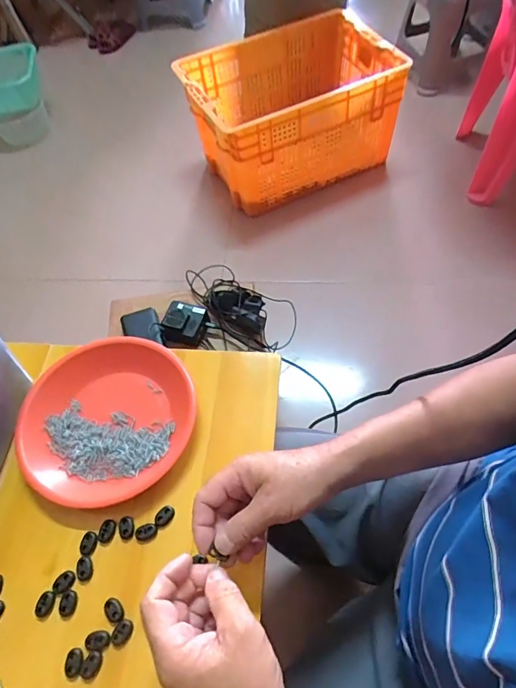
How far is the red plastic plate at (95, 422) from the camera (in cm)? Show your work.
Endpoints: (16, 423), (195, 422)
Actual span ≈ 20.2 cm
Apparent span = √((195 − 16)² + (423 − 422)²) = 179 px
Focal length ≈ 420 px
Distance from the camera = focal length × actual span ÷ apparent span = 420 × 20.2 ÷ 179 = 47.4 cm
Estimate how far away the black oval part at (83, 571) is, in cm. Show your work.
Endpoints: (84, 556), (84, 583)
Actual span ≈ 2.6 cm
Apparent span = 583 − 556 = 27 px
Distance from the camera = focal length × actual span ÷ apparent span = 420 × 2.6 ÷ 27 = 40.4 cm
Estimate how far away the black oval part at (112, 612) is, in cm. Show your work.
Endpoints: (113, 597), (113, 624)
Actual span ≈ 2.6 cm
Apparent span = 624 − 597 = 27 px
Distance from the camera = focal length × actual span ÷ apparent span = 420 × 2.6 ÷ 27 = 40.4 cm
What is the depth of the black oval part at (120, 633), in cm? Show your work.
Endpoints: (128, 619), (115, 648)
Actual span ≈ 2.9 cm
Apparent span = √((128 − 115)² + (648 − 619)²) = 32 px
Distance from the camera = focal length × actual span ÷ apparent span = 420 × 2.9 ÷ 32 = 38.1 cm
